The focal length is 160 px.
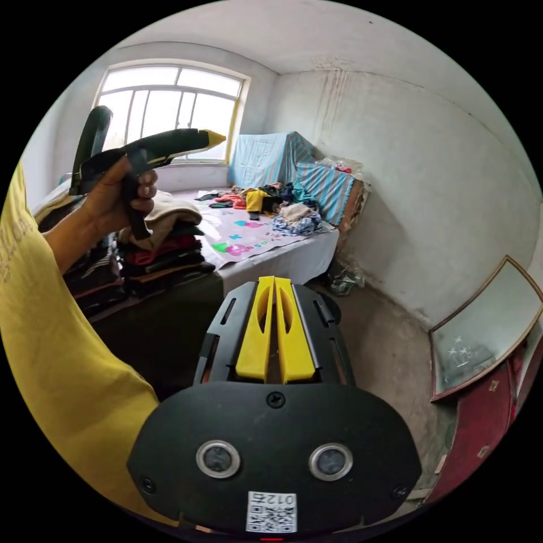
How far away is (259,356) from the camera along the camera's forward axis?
6.5 cm

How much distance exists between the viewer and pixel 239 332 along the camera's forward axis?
7.5cm

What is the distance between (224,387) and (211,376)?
0.012 metres

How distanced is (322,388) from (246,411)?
2.7cm

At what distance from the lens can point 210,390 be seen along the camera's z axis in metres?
0.045

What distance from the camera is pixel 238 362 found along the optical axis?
0.062 metres

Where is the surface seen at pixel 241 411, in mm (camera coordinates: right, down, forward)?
(-9, 44, 40)

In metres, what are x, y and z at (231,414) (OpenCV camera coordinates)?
(-0.013, 0.045, 0.039)

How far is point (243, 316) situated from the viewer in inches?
3.27

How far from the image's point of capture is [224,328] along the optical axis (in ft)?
0.250

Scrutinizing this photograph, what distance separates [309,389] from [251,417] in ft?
0.072

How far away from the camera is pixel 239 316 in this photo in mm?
83

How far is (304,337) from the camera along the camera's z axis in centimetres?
7.4

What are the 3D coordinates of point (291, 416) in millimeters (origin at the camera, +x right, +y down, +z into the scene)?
(7, 45, 39)

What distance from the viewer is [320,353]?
6.5 centimetres
